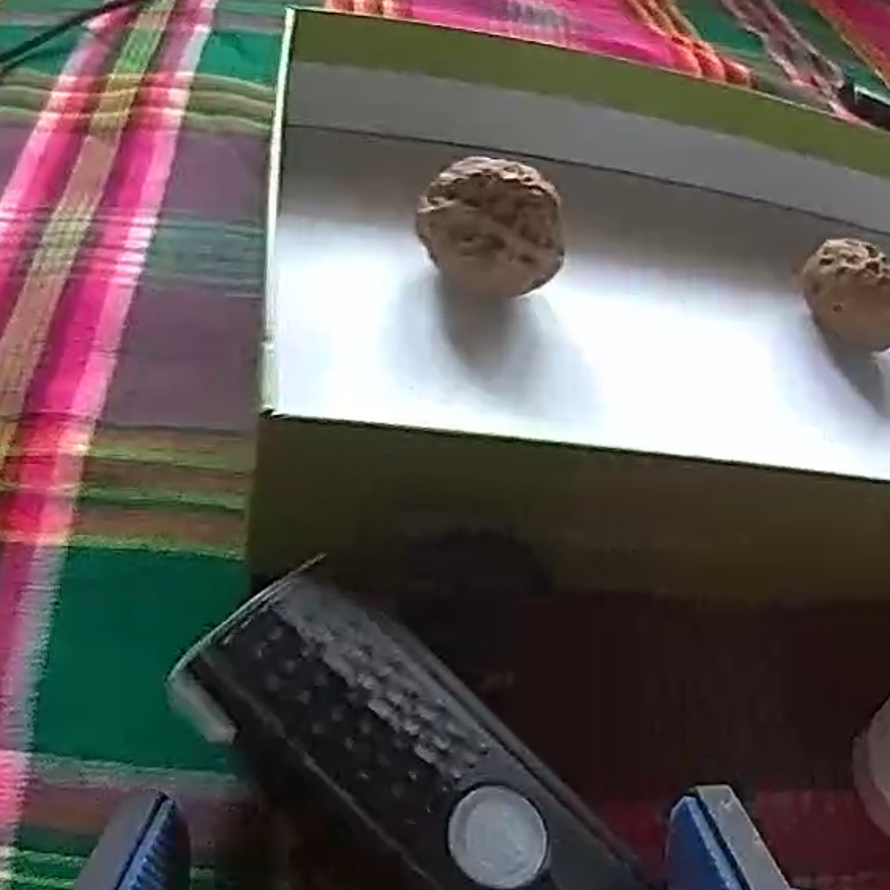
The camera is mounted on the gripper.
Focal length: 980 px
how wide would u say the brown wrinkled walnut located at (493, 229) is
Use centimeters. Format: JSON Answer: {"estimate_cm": 3.0}
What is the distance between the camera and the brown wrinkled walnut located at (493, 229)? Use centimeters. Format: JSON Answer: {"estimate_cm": 18.9}
